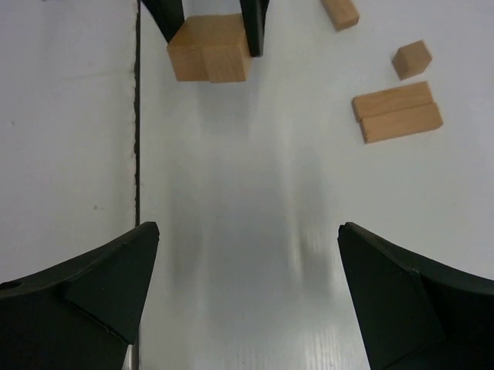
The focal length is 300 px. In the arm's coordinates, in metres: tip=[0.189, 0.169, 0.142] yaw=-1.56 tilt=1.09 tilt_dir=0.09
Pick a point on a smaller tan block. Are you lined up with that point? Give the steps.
Smaller tan block: pixel (405, 96)
Going straight down, the gripper lands at: (270, 246)
Gap right in the image ≈ 0.141 m
Gap up in the image ≈ 0.146 m
Image right, in the arm's axes = (cos(yaw), sin(yaw)) = (cos(-1.56), sin(-1.56)) = (0.011, -1.000)
Image up, in the arm's axes = (-sin(yaw), cos(yaw)) = (1.000, 0.011)
Move = gap right × image right + gap up × image up = 0.141 × (0.011, -1.000) + 0.146 × (1.000, 0.011) = (0.148, -0.139) m
Target = tip + move = (0.189, 0.169) + (0.148, -0.139) = (0.337, 0.030) m
Distance to move = √(0.148² + (-0.139)²) = 0.203 m
Lined up (within 0.02 m)? 0.203 ≥ 0.02, so no
